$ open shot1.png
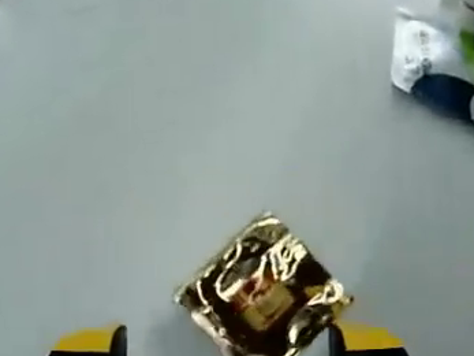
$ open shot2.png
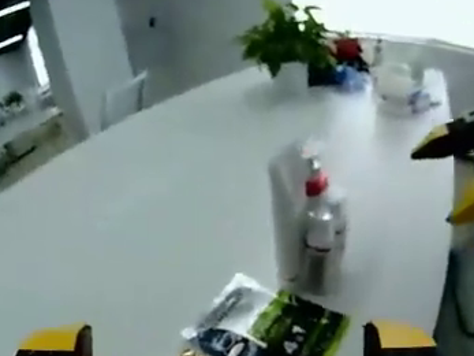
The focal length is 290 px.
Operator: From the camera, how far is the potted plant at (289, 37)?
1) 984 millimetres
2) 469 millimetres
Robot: 1) 984 millimetres
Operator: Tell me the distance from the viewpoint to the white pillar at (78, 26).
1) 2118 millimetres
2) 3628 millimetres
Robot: 1) 2118 millimetres
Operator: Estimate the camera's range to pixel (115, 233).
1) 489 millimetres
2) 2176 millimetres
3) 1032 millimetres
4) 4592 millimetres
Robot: 1) 489 millimetres
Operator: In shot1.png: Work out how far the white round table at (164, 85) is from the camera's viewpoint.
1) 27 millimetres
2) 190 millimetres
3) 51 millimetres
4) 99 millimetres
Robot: 2) 190 millimetres
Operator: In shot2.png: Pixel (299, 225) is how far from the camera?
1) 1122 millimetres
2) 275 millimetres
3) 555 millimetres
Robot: 2) 275 millimetres
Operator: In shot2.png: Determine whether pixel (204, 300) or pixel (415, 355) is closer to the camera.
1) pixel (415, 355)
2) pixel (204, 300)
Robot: 1) pixel (415, 355)
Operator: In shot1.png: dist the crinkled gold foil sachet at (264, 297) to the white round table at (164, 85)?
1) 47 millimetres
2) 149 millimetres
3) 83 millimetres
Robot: 2) 149 millimetres
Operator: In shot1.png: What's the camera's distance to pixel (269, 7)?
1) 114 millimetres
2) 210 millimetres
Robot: 2) 210 millimetres
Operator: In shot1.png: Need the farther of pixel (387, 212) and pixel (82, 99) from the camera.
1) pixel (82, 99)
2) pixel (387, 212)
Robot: 1) pixel (82, 99)
